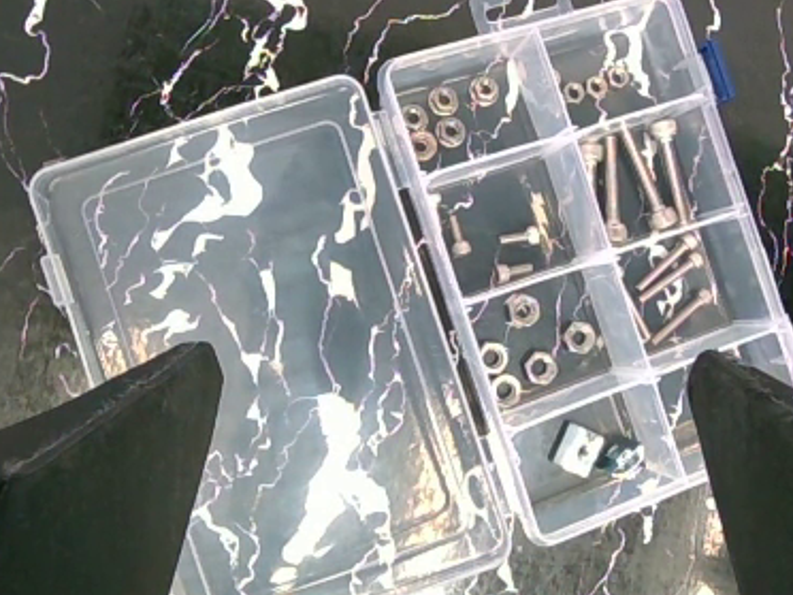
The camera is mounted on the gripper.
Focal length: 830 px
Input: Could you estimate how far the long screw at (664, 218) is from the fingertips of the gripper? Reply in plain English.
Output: About 24.2cm from the long screw at (664, 218).
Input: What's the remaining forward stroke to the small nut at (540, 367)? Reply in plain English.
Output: I'd say 11.8cm.
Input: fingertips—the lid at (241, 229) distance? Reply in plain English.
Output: 21.6cm away.
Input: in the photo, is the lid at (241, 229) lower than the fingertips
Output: No.
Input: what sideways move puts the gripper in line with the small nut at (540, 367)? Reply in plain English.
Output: Just about 3.4cm right.
